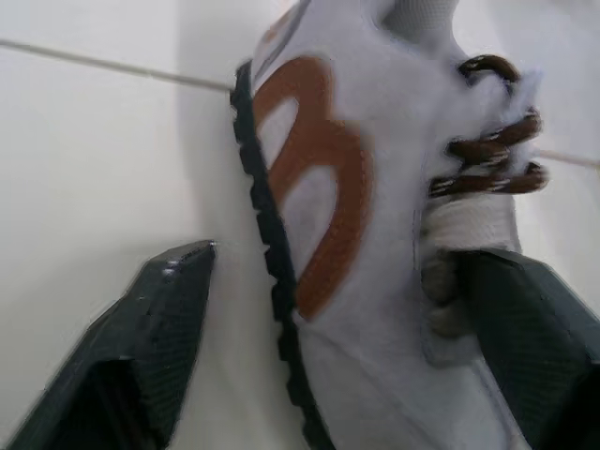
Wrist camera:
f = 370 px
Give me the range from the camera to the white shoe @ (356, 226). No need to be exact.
Approximately 3in.
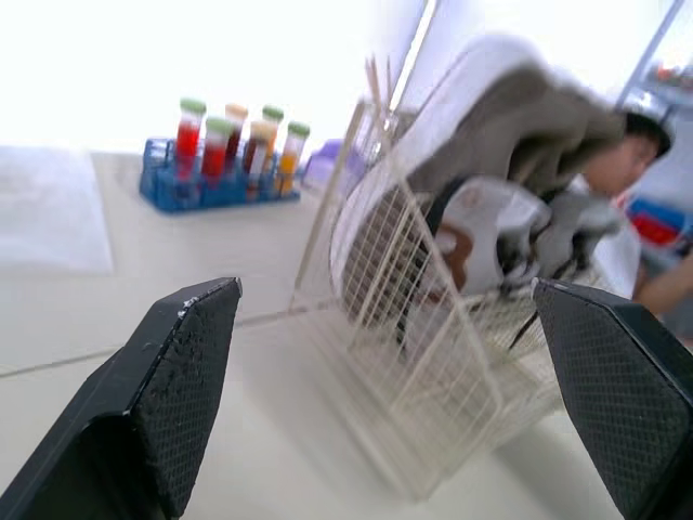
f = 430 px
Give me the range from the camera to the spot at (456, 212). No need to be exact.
Approximately 12in.
